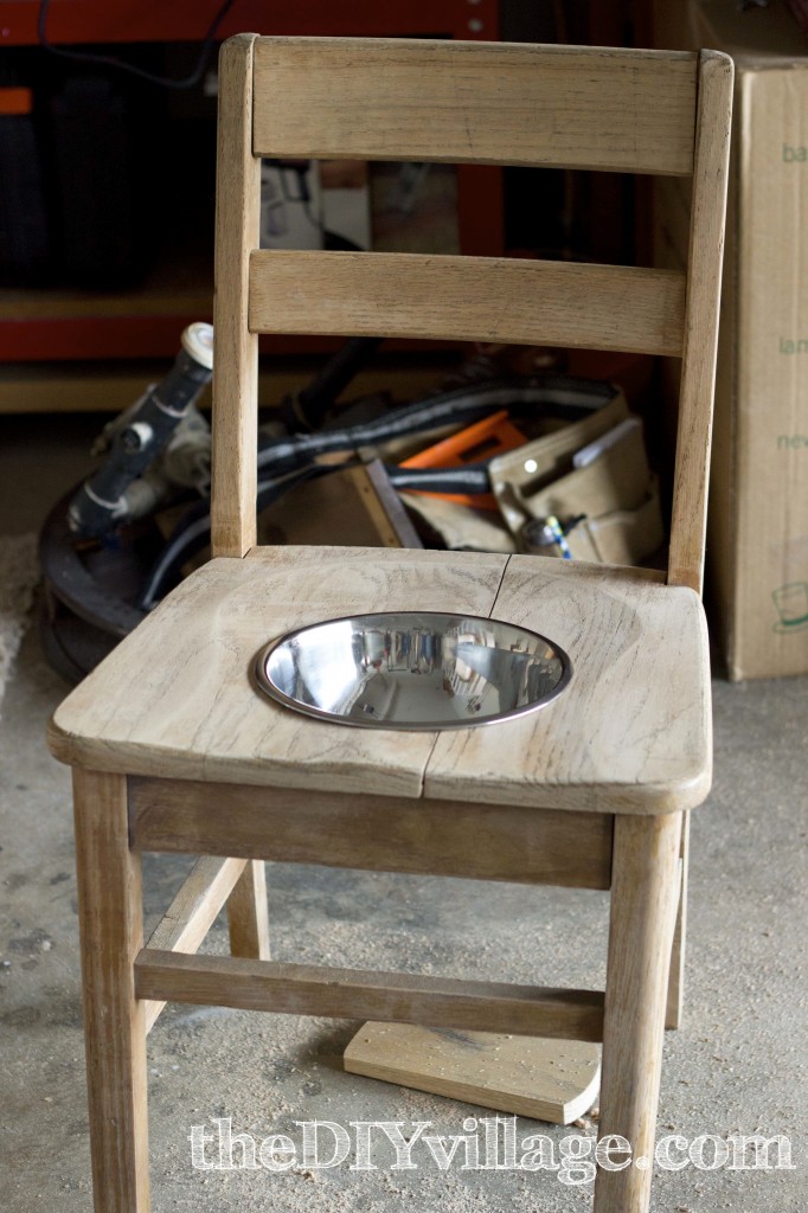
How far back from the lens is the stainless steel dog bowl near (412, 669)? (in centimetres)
140.4 cm
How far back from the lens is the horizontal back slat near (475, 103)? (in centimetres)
145.1 cm
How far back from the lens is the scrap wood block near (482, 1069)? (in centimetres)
158.8 cm
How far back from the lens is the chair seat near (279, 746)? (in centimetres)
124.7 cm
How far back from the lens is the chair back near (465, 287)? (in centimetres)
148.1 cm
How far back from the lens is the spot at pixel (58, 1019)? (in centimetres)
168.0 cm
